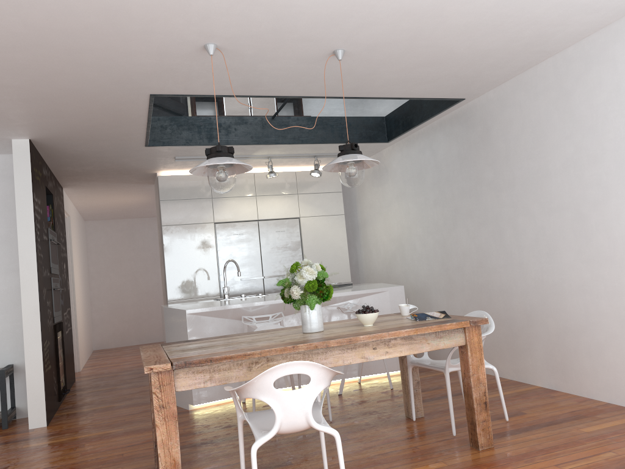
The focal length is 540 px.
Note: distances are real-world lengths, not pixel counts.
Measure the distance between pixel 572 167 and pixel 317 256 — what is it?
3.81 metres

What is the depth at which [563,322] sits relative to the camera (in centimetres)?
408

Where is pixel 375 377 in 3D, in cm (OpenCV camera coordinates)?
(62, 140, 533)

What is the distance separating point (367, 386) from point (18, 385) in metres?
3.26

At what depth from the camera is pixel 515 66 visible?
163 inches

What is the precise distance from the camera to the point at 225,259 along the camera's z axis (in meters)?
6.78

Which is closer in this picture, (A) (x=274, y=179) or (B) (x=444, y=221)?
(B) (x=444, y=221)

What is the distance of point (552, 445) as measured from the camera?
3.03 metres

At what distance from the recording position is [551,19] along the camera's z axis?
3.35 metres

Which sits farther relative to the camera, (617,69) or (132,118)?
(132,118)

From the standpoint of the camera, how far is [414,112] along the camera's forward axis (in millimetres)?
5660

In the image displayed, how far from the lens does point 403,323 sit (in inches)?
128

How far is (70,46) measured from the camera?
3096 millimetres

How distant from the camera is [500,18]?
3.27 metres

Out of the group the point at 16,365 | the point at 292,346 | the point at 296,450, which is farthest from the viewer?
the point at 16,365

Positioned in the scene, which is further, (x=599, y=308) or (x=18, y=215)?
(x=18, y=215)

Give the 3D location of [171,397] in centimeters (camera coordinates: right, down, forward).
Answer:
(-67, 77, 256)

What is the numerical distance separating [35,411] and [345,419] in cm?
270

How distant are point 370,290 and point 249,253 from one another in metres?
2.14

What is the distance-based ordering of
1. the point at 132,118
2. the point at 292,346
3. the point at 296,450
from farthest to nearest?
1. the point at 132,118
2. the point at 296,450
3. the point at 292,346

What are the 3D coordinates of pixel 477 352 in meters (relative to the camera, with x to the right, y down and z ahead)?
(0.95, 0.68, 3.11)

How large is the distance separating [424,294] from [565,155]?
246 cm

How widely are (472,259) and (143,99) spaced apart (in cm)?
322
